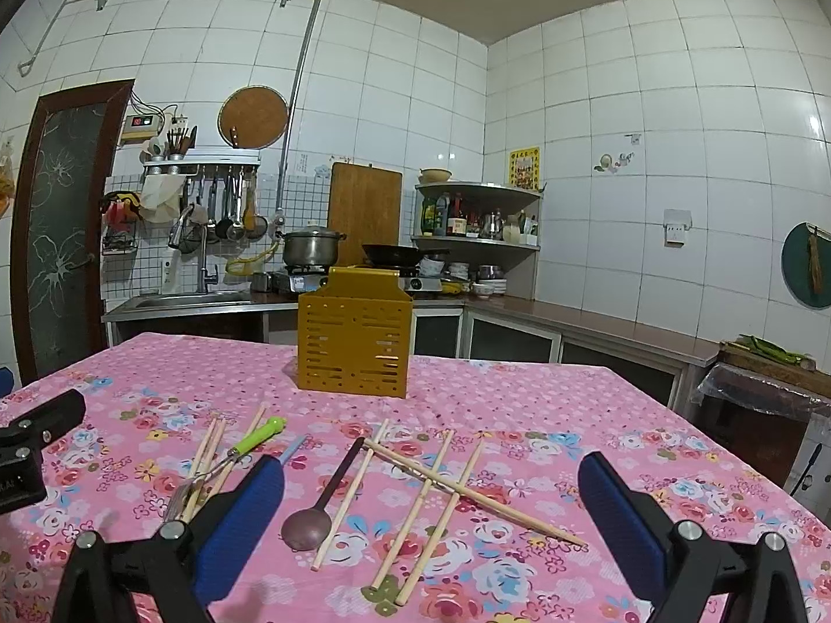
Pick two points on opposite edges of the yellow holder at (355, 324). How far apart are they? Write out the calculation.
Actual span ≈ 15.0 cm
Opposite edges: (298, 326), (410, 334)
Span in pixels = √((410 - 298)² + (334 - 326)²) = 112 px
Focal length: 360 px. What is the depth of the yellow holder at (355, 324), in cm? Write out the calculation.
Depth = focal length × actual span / span in pixels = 360 × 15.0 / 112 = 48.2 cm
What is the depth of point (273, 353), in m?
0.600
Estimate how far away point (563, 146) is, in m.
1.712
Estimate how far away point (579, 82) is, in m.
1.513
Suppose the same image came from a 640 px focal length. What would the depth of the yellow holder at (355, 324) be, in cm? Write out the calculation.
Depth = focal length × actual span / span in pixels = 640 × 15.0 / 112 = 85.7 cm
